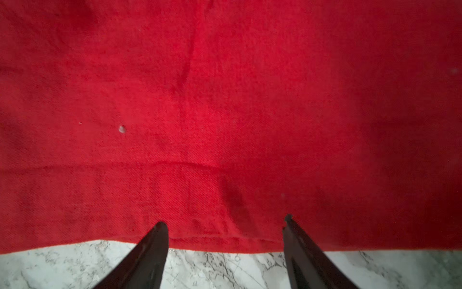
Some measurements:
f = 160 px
What's the move from fingertips to the red cloth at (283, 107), per gripper axis (cm)?

right: 4.4cm, up: 5.3cm, forward: 6.1cm

